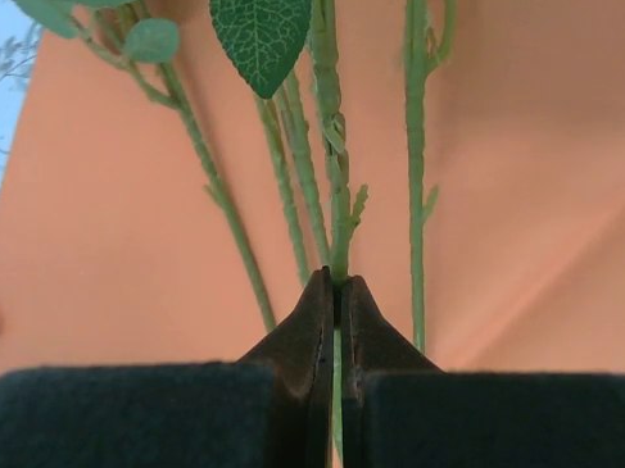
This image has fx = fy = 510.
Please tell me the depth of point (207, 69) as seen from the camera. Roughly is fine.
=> about 23 cm
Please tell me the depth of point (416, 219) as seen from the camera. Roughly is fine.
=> about 20 cm
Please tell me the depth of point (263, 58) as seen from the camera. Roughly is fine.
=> about 12 cm
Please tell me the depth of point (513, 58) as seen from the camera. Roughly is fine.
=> about 17 cm
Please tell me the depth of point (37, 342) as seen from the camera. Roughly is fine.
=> about 36 cm
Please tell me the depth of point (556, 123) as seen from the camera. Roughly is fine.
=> about 17 cm
